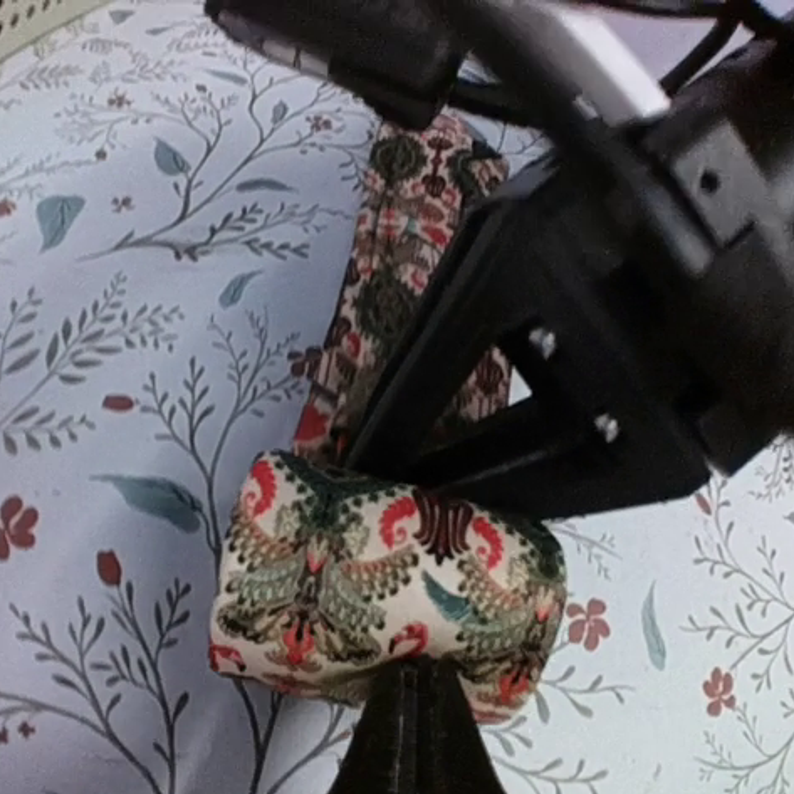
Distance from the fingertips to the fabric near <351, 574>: 2.6 centimeters.
